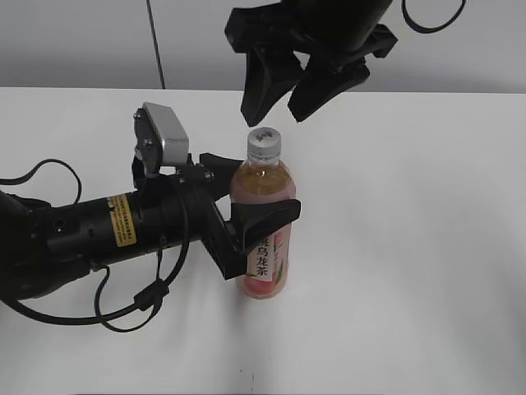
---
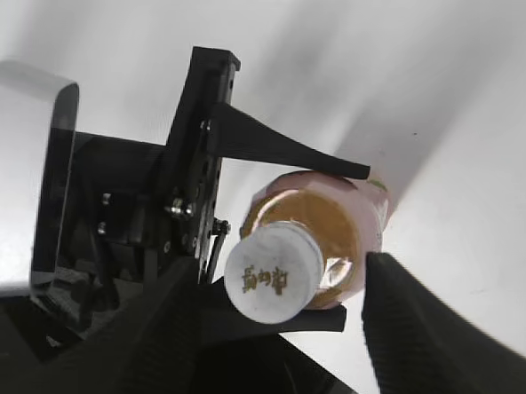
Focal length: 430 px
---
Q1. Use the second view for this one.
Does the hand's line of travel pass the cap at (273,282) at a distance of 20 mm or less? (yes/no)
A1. yes

